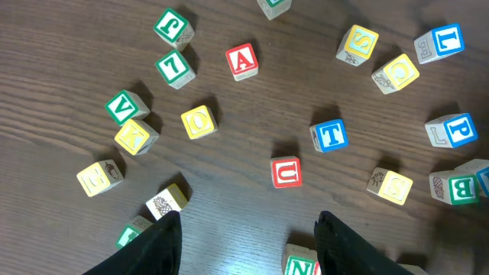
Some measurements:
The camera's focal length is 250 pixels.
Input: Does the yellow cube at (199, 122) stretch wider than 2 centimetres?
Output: yes
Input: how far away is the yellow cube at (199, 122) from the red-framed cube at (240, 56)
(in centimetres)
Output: 8.5
